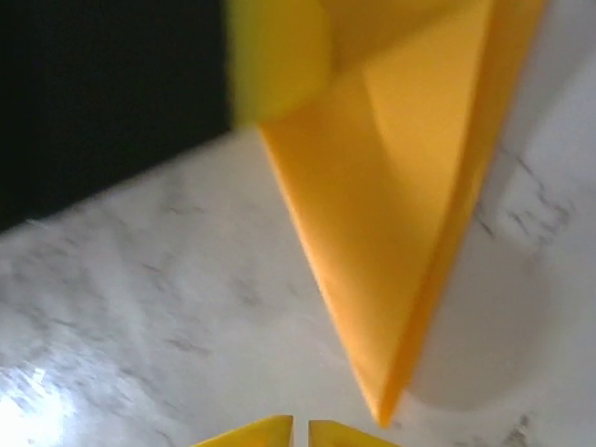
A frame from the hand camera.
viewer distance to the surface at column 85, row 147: 7.8 centimetres
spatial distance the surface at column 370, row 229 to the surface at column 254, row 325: 4.3 centimetres
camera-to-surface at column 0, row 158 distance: 7.6 centimetres
